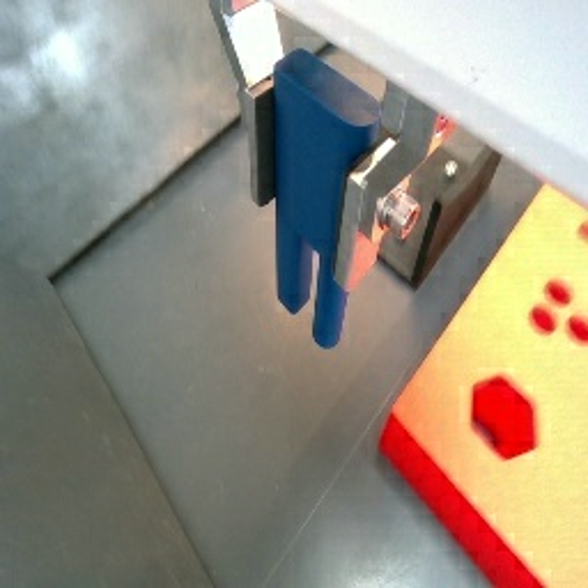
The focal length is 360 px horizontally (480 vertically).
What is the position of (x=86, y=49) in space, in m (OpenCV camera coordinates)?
(-0.175, -0.161, 0.310)

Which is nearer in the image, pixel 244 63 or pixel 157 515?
pixel 244 63

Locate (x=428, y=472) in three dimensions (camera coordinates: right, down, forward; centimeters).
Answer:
(7.7, 7.2, 19.5)

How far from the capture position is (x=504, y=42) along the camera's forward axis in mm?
66

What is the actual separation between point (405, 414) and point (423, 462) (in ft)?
0.073

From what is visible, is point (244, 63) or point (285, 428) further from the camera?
point (285, 428)

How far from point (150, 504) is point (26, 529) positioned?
62mm

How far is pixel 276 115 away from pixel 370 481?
177mm

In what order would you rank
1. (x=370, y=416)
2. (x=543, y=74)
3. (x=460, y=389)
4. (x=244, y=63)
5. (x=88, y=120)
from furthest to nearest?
(x=88, y=120) > (x=370, y=416) > (x=460, y=389) > (x=244, y=63) > (x=543, y=74)

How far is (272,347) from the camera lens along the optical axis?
271mm

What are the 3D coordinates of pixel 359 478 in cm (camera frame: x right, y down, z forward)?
(4.6, 8.7, 22.9)

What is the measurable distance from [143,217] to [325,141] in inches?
10.24

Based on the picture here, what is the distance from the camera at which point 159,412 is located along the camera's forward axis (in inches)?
10.05

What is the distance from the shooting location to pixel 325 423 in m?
0.245

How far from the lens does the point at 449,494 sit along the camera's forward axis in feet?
0.622

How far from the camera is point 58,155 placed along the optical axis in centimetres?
30.2

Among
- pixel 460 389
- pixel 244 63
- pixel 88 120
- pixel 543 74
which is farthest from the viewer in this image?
pixel 88 120

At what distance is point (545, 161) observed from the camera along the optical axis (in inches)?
2.56

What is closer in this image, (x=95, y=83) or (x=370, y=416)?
(x=370, y=416)

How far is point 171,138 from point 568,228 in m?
0.328

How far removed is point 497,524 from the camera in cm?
16.9

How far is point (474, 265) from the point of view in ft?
0.957

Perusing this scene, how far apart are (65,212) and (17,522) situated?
0.202m
